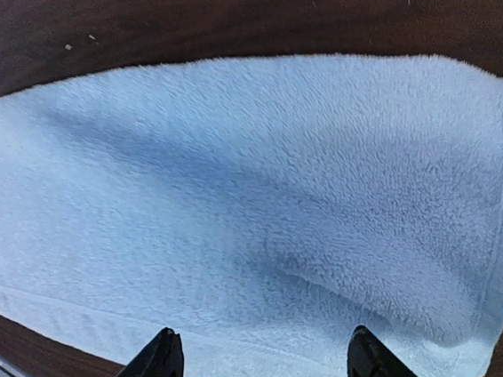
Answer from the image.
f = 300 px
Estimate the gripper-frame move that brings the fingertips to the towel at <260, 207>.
Left: 1 mm, up: 23 mm, forward: 56 mm

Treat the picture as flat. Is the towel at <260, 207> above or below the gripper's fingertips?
Above

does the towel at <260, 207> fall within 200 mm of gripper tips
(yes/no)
Yes

